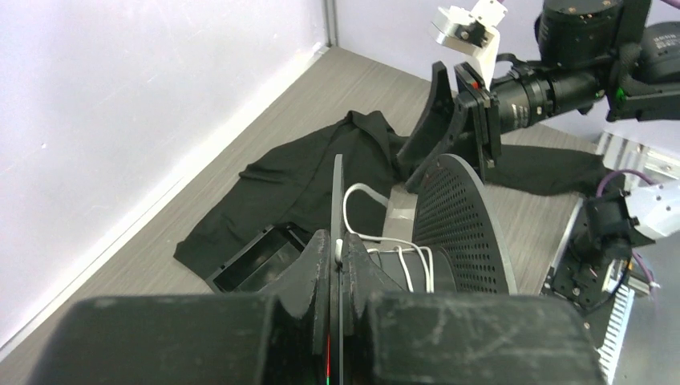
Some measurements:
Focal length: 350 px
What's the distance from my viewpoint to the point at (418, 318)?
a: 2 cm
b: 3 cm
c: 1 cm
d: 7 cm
b

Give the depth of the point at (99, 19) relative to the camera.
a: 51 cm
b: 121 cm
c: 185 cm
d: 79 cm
a

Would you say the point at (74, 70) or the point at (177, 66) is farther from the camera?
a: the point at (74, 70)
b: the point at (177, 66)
b

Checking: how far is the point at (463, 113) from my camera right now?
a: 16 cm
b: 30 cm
b

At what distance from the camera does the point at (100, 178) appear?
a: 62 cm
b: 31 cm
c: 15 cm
a

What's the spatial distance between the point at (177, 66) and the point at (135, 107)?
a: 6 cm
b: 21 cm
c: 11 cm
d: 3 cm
c

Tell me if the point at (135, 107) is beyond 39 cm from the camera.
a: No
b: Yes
b

